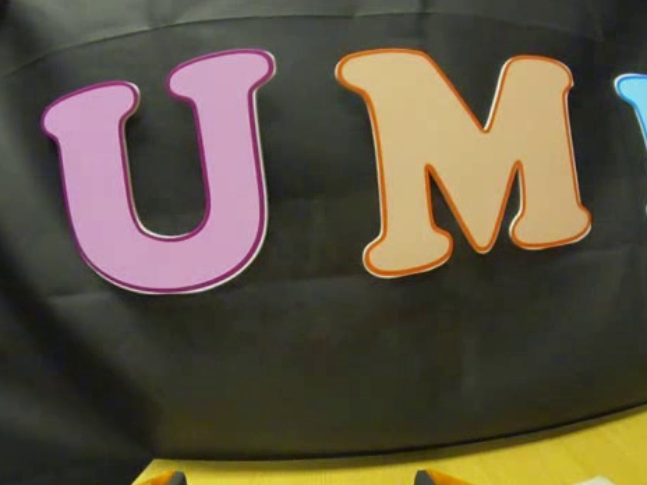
[request] What's the depth to point (193, 128)?
[reply] Close to 53.7 cm.
[request] What's the as-the-crow-flies distance from point (610, 49) to point (452, 279)?
[reply] roughly 51.2 cm
[request] Please tell me the depth of point (159, 201) as seen from the camera.
[reply] Roughly 54.8 cm.
[request] Of the two, point (170, 45) and point (117, 482), which one is farther back?
[reply] That's point (117, 482).
